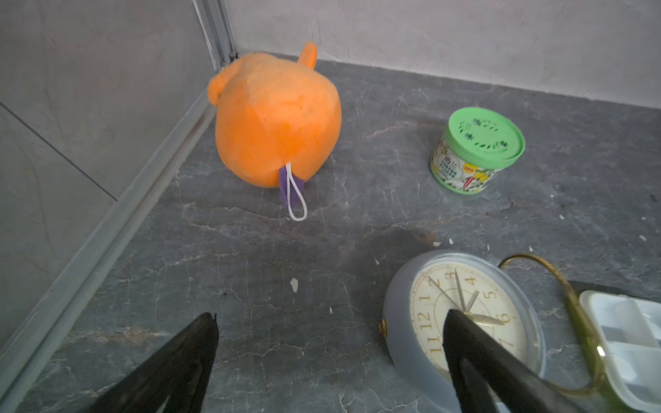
> What's the depth to the orange plush toy seen at (276, 117)?
166 millimetres
> Measure the green-lidded jar seen at (479, 150) to the grey clock seen at (438, 310), straight line.
136 millimetres
> Find the real distance, not the image one, between the spot at pixel (343, 140) and the orange plush toy seen at (276, 117).
119 millimetres
> Is the green-lidded jar seen at (479, 150) nearer the camera than the grey clock seen at (438, 310) is? Return a boolean.
false
> Along the viewing direction, how far away is the spot at pixel (516, 330)?
129 millimetres
> Looking at this photo, what's the depth of the spot at pixel (239, 385)?
149 millimetres
> I want to know how far the spot at pixel (507, 288) is from the spot at pixel (380, 59).
361 millimetres
